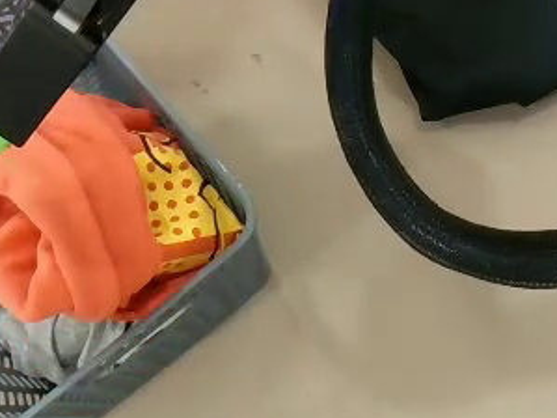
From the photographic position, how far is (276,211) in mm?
539

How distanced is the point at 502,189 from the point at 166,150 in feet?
0.87

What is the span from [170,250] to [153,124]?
117mm

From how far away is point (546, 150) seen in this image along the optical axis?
52.3cm

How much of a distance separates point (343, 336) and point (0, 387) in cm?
25.5

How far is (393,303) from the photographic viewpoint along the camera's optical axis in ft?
1.64

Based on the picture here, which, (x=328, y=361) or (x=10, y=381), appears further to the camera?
(x=328, y=361)

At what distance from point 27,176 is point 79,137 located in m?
0.05

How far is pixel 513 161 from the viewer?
52.5 centimetres

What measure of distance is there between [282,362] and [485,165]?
22.6cm

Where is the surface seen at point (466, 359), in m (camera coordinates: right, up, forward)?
(0.141, -0.109, 0.479)

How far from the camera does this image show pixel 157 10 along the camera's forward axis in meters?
0.63

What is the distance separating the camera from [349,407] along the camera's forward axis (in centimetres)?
47.9

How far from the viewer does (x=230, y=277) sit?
443 mm

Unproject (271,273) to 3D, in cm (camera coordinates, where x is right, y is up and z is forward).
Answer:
(-0.6, -5.0, 52.3)

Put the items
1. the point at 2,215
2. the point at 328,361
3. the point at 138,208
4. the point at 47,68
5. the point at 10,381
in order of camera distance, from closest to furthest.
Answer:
the point at 47,68
the point at 138,208
the point at 2,215
the point at 10,381
the point at 328,361

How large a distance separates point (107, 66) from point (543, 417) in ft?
1.50

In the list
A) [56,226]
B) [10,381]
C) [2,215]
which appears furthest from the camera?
[10,381]

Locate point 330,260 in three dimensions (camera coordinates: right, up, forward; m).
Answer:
(0.041, -0.039, 0.519)

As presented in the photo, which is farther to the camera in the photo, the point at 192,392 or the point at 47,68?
the point at 192,392

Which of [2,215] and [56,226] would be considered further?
[2,215]

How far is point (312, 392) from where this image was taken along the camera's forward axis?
48.7 centimetres

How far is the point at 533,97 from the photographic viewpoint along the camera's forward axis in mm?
505
